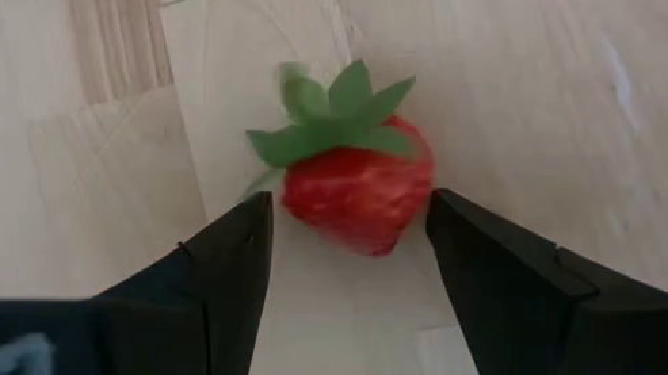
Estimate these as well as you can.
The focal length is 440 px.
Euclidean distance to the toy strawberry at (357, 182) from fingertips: 0.013 m
